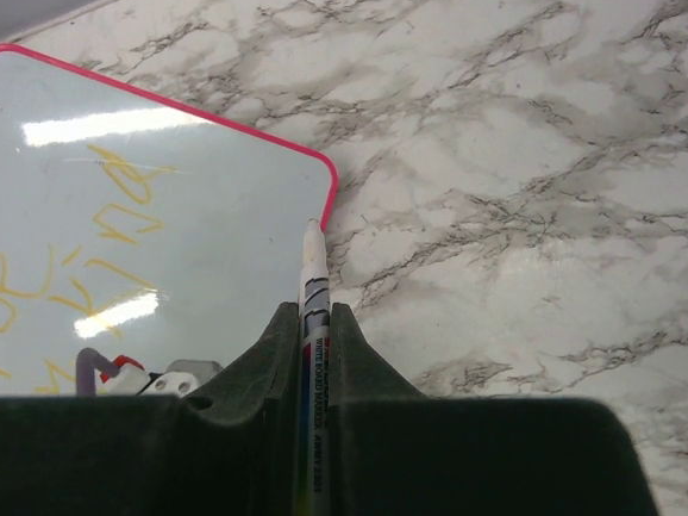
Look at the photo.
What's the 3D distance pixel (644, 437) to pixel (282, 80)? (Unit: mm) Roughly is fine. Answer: The distance is about 464 millimetres.
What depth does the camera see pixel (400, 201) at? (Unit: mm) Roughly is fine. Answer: Looks like 443 millimetres.
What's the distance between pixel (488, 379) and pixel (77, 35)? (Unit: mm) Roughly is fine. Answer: Best guess: 612 millimetres.
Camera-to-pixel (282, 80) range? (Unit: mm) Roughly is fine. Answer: 489 millimetres.
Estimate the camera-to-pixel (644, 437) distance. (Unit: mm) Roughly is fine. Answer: 373 millimetres from the camera.
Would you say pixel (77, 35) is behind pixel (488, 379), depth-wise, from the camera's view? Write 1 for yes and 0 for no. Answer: 1
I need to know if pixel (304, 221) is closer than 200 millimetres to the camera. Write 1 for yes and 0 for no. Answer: 0
